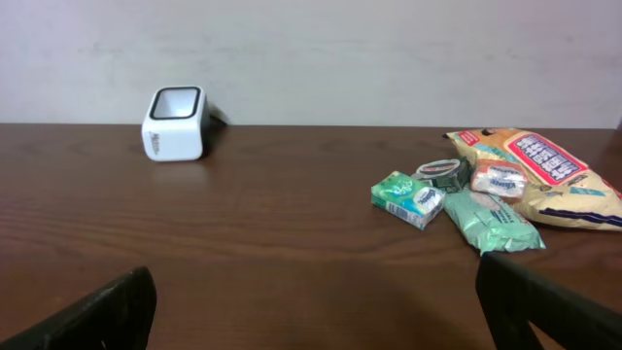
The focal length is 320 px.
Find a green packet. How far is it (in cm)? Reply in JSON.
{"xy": [404, 195], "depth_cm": 37.2}
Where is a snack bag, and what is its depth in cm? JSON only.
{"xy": [570, 199], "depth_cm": 32.3}
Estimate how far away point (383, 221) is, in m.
0.372
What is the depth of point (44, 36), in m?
0.536
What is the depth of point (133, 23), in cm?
51.6
